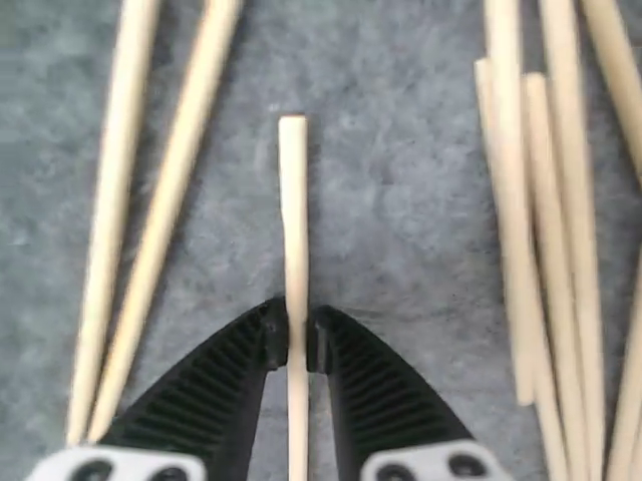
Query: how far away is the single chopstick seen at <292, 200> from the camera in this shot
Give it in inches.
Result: roughly 4.1 inches
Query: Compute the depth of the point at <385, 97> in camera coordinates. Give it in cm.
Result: roughly 9.6 centimetres
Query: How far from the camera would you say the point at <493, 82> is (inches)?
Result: roughly 3.7 inches
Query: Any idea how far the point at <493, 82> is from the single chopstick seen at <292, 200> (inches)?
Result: roughly 2.0 inches
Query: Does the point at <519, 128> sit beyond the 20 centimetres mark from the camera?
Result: nope
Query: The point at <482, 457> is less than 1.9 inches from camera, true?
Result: nope
